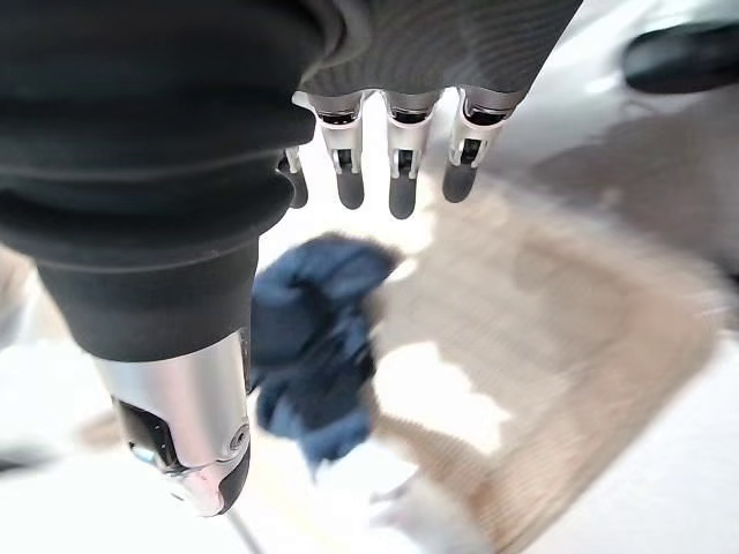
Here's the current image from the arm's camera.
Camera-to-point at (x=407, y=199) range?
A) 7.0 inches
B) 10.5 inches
A) 7.0 inches

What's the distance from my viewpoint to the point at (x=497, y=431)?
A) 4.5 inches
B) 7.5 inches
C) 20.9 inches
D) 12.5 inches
D) 12.5 inches

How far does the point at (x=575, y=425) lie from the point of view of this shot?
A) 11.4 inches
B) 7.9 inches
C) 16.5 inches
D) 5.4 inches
A) 11.4 inches

